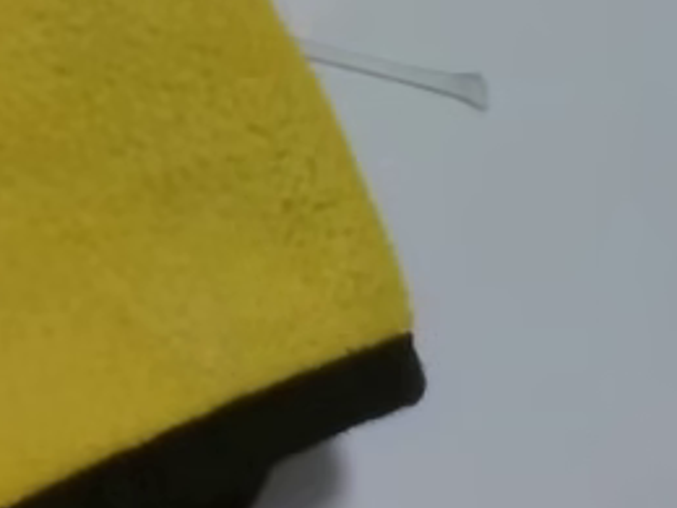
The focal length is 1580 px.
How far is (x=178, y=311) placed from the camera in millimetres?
206

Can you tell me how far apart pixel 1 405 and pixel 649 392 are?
125 mm

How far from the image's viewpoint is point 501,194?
26.7 centimetres

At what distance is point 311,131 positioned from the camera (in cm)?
21.8

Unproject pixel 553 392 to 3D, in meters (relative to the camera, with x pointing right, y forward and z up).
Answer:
(0.036, 0.266, -0.023)

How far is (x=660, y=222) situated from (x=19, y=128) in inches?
5.02

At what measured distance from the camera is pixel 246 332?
207mm

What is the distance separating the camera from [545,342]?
26.7 centimetres

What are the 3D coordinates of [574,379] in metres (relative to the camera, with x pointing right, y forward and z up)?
(0.040, 0.269, -0.021)

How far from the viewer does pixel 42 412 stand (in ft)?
0.64

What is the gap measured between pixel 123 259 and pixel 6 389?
2.3 centimetres

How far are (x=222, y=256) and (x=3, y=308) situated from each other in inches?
1.13

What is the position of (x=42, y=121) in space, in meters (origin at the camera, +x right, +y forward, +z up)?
(-0.038, 0.207, 0.017)

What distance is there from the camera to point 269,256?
212 mm

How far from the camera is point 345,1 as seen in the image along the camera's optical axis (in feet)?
0.84

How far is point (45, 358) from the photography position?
0.652ft

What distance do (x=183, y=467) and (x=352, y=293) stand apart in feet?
0.11

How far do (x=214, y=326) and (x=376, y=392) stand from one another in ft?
0.08
